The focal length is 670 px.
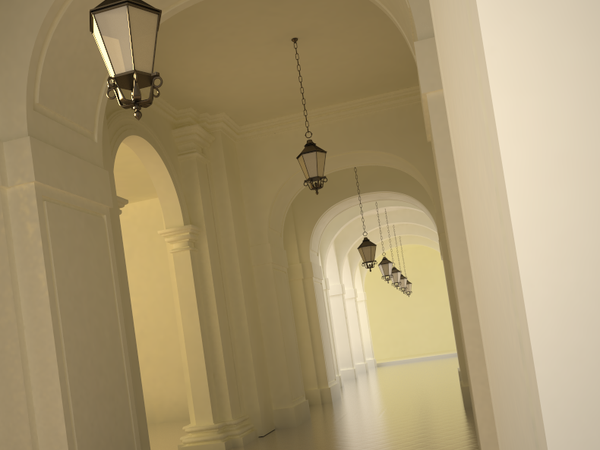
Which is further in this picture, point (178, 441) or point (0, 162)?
point (178, 441)

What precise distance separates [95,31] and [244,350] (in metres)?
9.60

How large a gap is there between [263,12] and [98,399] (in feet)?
20.6

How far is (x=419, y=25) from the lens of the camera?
18.5 ft

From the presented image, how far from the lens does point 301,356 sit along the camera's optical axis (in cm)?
1842

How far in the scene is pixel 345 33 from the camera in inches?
444

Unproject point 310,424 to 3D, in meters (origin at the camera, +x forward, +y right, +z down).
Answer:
(13.83, 0.23, 4.26)

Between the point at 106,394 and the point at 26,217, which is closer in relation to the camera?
the point at 26,217

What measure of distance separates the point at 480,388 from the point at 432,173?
924cm

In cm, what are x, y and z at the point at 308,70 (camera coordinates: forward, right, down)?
(1247, 15, -275)

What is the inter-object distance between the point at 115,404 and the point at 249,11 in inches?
239

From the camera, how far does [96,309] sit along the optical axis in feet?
22.4

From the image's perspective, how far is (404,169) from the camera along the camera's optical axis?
50.0 ft

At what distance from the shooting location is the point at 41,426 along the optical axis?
19.3 feet

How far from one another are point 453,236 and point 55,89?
4.19 meters

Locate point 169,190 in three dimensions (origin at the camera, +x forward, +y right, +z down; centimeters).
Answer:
(1258, -244, -62)

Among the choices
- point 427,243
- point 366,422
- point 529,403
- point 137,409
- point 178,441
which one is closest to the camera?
point 529,403

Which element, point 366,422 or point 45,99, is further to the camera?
point 366,422

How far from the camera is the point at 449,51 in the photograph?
170 cm

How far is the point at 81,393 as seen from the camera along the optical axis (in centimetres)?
620

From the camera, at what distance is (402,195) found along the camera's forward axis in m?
18.9

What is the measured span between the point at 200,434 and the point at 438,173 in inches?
329

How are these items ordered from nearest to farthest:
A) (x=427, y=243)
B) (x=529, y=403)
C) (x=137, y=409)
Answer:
(x=529, y=403) < (x=137, y=409) < (x=427, y=243)
